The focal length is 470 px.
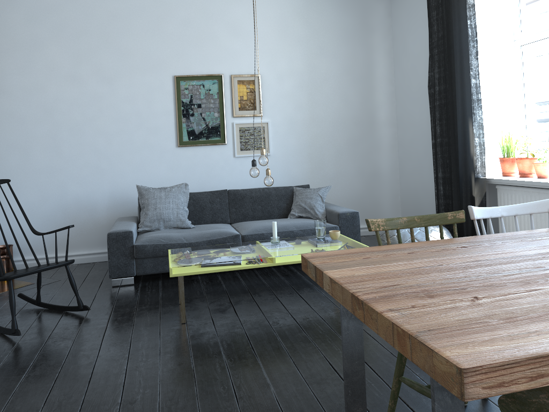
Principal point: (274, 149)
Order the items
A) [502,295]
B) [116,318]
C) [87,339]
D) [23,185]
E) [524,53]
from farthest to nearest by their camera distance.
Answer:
[23,185]
[524,53]
[116,318]
[87,339]
[502,295]

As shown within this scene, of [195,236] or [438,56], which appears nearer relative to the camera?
[195,236]

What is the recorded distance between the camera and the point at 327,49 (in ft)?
19.1

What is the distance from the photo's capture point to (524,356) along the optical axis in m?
0.88

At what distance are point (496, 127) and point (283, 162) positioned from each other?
2.35m

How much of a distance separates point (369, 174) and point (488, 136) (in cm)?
169

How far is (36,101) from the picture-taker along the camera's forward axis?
5049 mm

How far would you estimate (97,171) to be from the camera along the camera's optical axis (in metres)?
5.18

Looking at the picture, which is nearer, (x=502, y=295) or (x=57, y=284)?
(x=502, y=295)

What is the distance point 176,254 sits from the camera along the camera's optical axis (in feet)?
35.7

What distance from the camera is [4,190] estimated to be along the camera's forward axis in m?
4.97

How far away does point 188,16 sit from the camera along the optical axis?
17.8 ft

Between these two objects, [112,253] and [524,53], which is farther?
[524,53]

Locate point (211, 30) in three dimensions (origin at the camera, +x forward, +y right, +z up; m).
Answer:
(5.49, -0.73, 1.38)

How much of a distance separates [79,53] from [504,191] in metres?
4.51

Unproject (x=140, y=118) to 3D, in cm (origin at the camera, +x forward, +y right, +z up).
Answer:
(530, -150, 35)

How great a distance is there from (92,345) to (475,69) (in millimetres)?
3778

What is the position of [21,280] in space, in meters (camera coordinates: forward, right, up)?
(4.51, -2.42, -1.25)

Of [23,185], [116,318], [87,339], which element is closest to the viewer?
[87,339]

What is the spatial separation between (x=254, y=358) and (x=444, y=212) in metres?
2.95

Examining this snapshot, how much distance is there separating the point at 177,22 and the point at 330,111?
2.10 meters

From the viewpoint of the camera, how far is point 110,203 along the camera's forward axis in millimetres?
5210

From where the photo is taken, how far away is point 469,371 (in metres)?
0.85
